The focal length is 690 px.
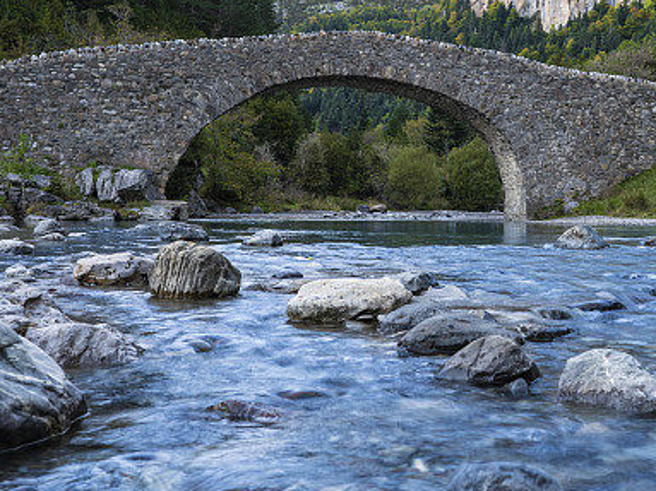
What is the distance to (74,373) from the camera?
4.99 m

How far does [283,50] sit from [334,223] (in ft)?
20.7

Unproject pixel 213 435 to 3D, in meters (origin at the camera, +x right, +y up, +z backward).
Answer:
(-0.56, -0.97, -3.73)

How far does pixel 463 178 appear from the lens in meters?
50.5

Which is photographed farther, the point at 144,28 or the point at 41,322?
the point at 144,28

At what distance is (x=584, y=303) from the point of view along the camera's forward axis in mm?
6925

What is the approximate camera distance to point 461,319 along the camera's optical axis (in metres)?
5.46

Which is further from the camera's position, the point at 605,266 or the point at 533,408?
the point at 605,266

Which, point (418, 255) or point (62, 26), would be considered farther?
point (62, 26)

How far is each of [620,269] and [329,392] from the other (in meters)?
6.96

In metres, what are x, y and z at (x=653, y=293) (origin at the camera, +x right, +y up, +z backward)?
(3.77, -0.56, -7.54)

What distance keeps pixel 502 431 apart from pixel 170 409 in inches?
74.6

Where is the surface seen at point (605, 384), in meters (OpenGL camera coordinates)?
(1.65, -0.83, -3.93)

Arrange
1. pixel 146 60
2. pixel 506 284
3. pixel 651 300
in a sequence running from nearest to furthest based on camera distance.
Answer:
pixel 651 300, pixel 506 284, pixel 146 60

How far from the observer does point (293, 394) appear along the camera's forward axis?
438cm

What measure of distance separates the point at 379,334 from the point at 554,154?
2137cm

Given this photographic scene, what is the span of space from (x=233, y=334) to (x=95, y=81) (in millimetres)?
19815

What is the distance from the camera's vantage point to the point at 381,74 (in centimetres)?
2500

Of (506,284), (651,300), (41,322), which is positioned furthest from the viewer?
(506,284)

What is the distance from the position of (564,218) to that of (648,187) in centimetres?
327

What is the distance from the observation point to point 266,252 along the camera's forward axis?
13368mm

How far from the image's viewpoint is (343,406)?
13.5 ft

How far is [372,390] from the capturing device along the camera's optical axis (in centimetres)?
437
